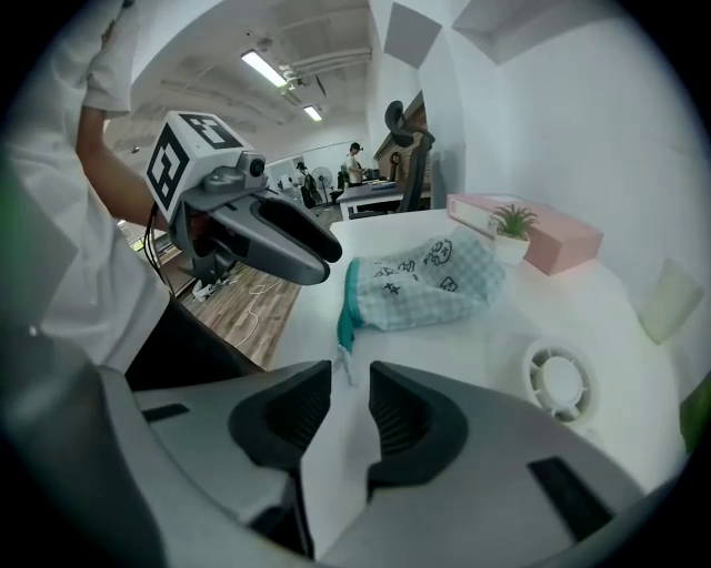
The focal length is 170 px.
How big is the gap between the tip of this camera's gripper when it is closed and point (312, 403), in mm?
34

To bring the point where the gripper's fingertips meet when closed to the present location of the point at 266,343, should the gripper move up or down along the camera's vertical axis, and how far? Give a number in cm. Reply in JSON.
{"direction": "down", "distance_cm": 49.3}

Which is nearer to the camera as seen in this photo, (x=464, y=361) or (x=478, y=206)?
(x=464, y=361)

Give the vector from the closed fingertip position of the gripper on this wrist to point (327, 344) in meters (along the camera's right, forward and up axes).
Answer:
(-0.020, 0.057, -0.013)

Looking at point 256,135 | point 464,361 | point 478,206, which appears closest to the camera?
point 464,361

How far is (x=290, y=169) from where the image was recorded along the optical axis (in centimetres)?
415.3

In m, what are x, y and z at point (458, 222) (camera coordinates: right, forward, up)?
(0.277, 0.389, 0.152)

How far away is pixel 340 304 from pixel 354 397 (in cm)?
11.3

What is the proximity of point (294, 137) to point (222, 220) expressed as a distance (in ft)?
18.239

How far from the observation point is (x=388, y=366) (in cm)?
9.0

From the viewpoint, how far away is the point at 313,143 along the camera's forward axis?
153.86 inches

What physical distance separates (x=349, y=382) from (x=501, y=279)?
177mm

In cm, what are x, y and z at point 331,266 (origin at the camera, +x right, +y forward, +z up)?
(-3.9, 29.5, 2.3)

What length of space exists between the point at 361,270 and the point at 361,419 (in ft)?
0.551

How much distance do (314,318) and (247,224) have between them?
0.416ft

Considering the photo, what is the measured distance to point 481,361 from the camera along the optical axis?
4.65 inches

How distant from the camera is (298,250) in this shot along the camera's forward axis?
12.7cm

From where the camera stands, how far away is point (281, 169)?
4.126 metres

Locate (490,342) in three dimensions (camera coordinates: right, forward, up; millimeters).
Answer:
(131, 129, -60)

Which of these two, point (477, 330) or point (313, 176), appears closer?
point (477, 330)

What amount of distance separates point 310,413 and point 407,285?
14.2 cm

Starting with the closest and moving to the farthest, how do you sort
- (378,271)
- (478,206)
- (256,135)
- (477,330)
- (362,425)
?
(362,425), (477,330), (378,271), (478,206), (256,135)

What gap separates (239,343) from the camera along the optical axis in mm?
1328

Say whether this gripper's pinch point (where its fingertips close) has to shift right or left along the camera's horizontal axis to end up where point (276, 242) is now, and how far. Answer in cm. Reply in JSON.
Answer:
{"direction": "left", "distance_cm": 5.3}

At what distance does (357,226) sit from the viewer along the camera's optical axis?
0.466 m

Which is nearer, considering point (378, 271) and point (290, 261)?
point (290, 261)

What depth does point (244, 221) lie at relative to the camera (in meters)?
0.114
